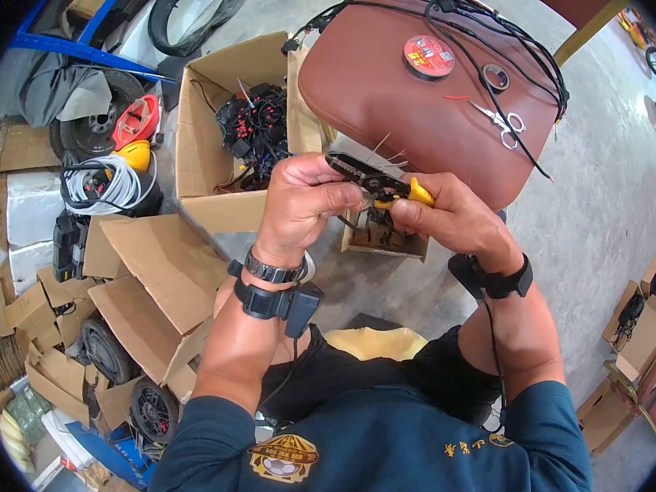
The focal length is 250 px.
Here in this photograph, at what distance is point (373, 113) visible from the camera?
0.293 meters

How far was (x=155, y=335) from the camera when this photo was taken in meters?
0.689

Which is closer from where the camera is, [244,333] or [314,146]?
[244,333]

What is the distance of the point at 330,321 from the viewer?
862 mm

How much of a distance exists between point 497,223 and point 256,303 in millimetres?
274

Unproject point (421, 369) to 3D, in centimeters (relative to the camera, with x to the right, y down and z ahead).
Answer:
(18.0, 23.8, 42.2)

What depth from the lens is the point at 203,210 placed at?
565 mm

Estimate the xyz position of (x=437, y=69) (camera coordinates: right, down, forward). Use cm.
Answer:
(14.4, -23.8, 25.3)

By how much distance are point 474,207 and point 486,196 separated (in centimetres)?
11.4

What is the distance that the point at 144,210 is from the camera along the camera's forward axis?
2.542 feet

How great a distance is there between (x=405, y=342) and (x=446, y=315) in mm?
327

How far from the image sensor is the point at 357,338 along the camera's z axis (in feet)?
1.892

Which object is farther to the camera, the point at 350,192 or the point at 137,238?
the point at 137,238

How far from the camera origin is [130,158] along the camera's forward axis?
726mm

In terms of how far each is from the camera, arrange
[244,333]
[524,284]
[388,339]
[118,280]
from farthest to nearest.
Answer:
[118,280]
[388,339]
[244,333]
[524,284]

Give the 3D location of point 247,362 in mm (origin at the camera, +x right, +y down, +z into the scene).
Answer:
(-102, 146, 280)

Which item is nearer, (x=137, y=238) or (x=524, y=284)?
(x=524, y=284)

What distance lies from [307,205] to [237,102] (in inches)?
25.64

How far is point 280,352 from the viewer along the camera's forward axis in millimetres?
373

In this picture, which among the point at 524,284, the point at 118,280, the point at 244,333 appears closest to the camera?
the point at 524,284

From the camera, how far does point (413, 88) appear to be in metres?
0.276

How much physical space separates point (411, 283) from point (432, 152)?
565 millimetres

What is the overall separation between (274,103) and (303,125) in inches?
6.82
